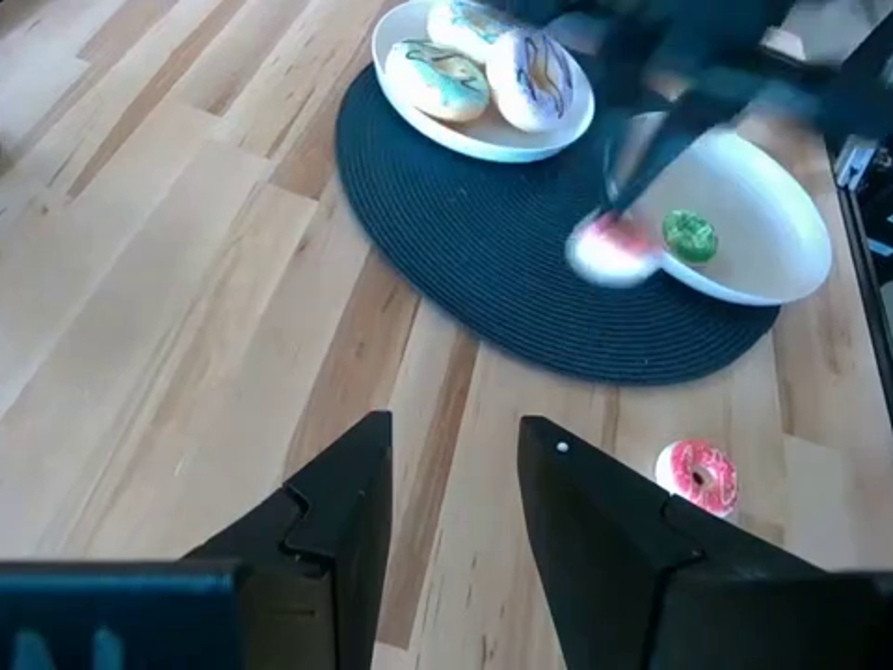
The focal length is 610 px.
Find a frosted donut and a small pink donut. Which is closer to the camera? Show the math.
Frosted donut: pixel (436, 80), depth ≈ 45.6 cm
Small pink donut: pixel (693, 471), depth ≈ 36.0 cm
Comparison: 36.0 < 45.6
Closer: small pink donut
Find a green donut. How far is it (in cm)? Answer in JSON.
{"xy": [689, 233], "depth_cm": 47.4}
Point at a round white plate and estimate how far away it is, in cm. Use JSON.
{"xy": [480, 138], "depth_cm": 47.7}
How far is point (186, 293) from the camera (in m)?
0.356
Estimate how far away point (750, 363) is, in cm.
44.2
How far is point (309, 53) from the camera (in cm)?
50.3
